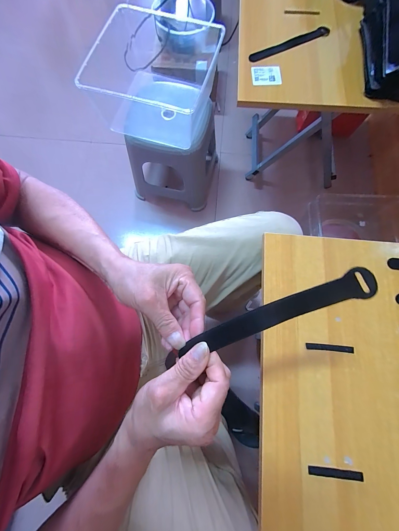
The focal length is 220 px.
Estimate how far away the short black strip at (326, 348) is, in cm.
32.3
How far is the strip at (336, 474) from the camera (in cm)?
28.3
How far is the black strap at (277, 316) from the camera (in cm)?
20.9
